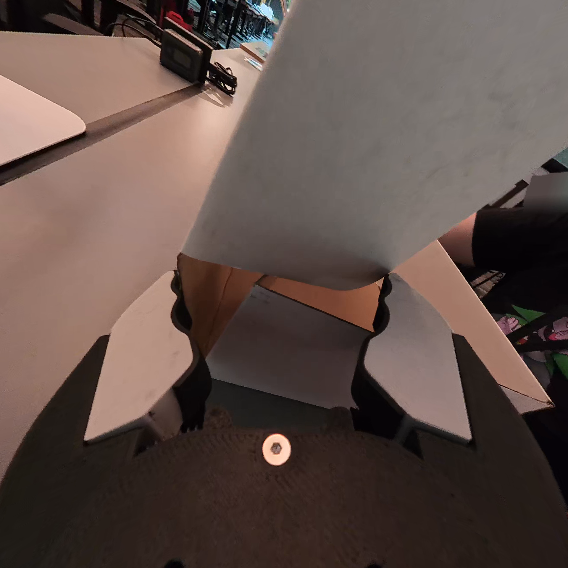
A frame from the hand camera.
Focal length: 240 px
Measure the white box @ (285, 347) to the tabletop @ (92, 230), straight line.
approx 0.183 meters
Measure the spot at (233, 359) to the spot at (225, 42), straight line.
approx 6.894 meters
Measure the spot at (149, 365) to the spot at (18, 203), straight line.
approx 0.204 meters
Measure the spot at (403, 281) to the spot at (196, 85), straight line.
approx 0.685 meters
